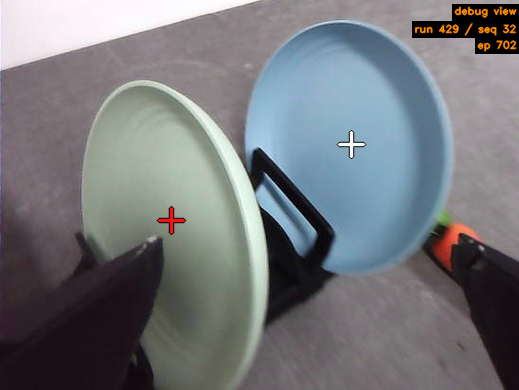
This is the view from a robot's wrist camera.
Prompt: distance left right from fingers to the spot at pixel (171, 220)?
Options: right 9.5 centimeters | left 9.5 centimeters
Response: left 9.5 centimeters

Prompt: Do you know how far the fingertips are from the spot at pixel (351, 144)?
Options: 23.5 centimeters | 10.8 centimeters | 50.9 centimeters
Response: 23.5 centimeters

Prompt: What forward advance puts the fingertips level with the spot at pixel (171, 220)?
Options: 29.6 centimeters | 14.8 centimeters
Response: 14.8 centimeters

